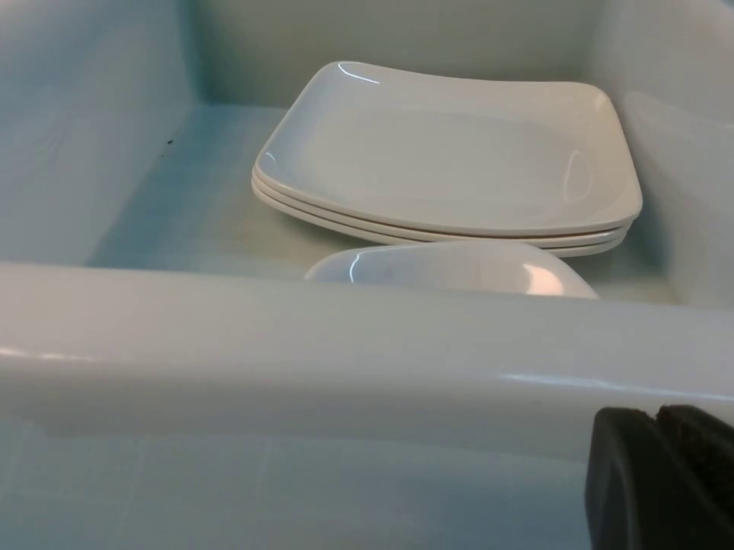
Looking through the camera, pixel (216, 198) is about 45.9 cm away.
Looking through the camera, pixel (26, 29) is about 34.1 cm away.
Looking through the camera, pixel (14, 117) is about 33.2 cm away.
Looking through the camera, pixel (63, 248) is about 38.0 cm away.
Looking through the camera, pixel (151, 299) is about 13.9 cm away.
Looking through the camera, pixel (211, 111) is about 58.3 cm away.
